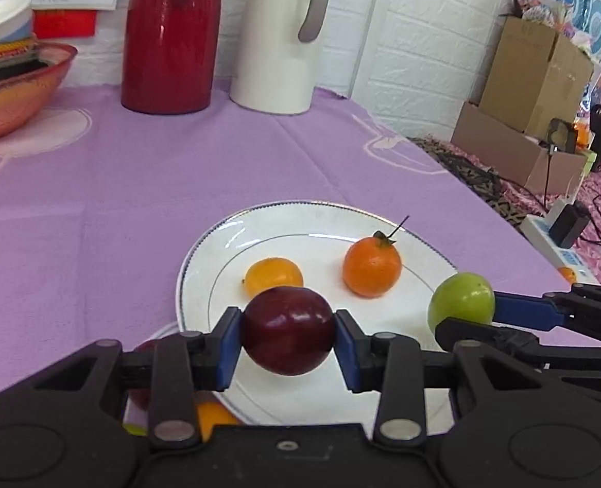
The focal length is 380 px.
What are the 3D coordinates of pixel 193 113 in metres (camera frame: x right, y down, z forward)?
(-0.143, -0.175, 0.481)

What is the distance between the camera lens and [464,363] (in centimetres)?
8.3

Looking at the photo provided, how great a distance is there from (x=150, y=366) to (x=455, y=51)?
0.874 meters

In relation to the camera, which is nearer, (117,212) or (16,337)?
(16,337)

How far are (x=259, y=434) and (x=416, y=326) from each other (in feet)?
0.675

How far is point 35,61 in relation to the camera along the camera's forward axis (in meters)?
0.336

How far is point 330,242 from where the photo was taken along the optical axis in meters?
0.291

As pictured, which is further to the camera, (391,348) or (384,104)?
(384,104)

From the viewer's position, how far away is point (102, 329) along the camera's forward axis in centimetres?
20.2

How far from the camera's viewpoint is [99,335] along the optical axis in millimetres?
197

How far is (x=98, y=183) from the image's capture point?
31.4 cm

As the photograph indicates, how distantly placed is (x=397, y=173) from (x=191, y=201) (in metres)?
0.256

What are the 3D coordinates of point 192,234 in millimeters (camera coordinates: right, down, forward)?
(-83, -7, 287)

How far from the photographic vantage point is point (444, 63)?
0.737m

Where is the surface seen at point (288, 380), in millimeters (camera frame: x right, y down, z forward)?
(-6, 74, 200)

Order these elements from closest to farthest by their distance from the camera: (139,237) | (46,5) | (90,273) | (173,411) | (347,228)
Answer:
(173,411)
(90,273)
(139,237)
(347,228)
(46,5)

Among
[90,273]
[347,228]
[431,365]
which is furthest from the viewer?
[347,228]

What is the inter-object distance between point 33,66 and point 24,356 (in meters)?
0.354

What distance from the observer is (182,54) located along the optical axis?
0.435 meters

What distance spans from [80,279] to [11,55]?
29.5 centimetres

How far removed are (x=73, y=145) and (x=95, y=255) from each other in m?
0.190

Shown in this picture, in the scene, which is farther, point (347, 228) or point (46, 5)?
point (46, 5)

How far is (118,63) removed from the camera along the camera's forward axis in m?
0.501
